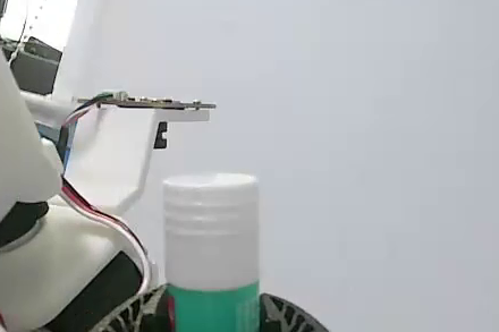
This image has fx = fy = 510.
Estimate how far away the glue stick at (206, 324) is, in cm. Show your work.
Actual span ≈ 1.9 cm
Opposite edges: (175, 325), (259, 324)
Apparent span = √((259 − 175)² + (325 − 324)²) = 84 px
Depth = focal length × actual span ÷ apparent span = 510 × 1.9 ÷ 84 = 11.5 cm
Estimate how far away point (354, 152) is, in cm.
48.4
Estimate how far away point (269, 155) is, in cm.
52.7
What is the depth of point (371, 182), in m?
0.475
